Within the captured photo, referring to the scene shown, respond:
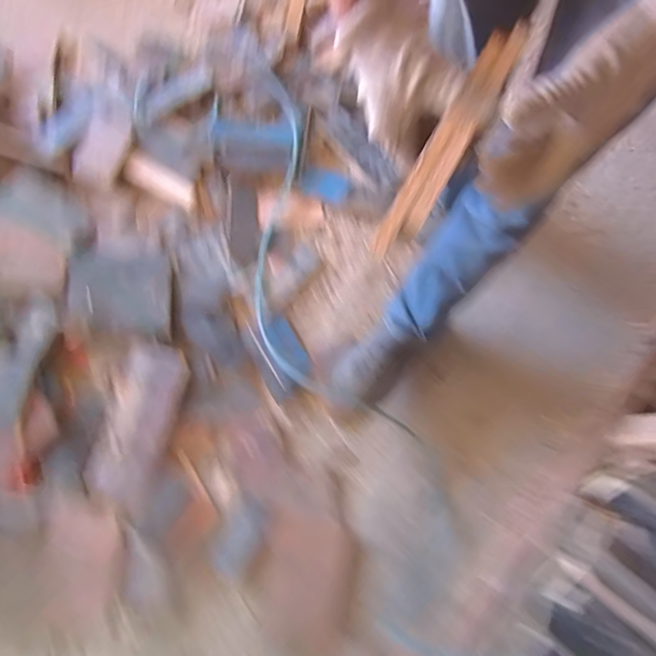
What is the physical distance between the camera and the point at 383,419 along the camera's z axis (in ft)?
3.35

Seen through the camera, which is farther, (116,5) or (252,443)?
(116,5)

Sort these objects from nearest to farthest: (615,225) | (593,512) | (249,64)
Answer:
(593,512) < (615,225) < (249,64)

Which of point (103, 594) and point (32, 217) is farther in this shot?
point (32, 217)

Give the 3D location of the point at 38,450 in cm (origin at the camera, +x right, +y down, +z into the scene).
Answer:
(-57.2, 24.3, 94.4)

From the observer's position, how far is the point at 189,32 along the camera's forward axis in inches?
50.42

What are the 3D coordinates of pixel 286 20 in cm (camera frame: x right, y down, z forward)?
(-10.7, -79.6, 123.4)

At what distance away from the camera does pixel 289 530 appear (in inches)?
36.22

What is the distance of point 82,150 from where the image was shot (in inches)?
44.75

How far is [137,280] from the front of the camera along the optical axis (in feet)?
3.42

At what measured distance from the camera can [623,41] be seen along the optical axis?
0.33 metres

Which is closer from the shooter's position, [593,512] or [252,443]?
[593,512]

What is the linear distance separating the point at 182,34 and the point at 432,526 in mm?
1364

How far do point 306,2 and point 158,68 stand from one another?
0.41m

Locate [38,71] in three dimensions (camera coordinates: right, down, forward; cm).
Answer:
(-74.5, -65.8, 122.7)

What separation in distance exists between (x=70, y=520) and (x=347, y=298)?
0.73 m

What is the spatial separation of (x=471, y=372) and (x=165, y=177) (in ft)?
2.72

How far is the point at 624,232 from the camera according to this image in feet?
3.53

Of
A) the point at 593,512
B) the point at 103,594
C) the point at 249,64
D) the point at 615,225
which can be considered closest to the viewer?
the point at 593,512

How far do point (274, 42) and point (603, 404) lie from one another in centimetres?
116.0

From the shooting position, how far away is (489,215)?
663 millimetres

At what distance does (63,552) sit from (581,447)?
1041 millimetres

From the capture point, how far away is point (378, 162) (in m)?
1.13
